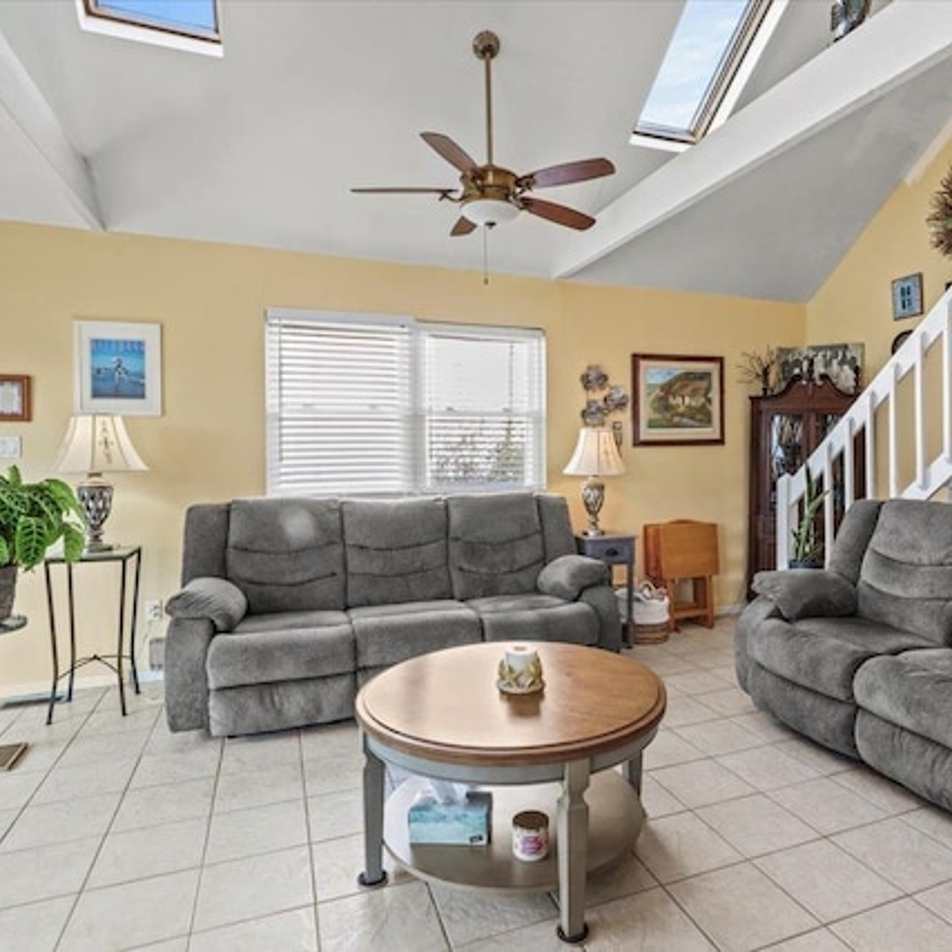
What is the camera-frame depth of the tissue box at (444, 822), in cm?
203.1
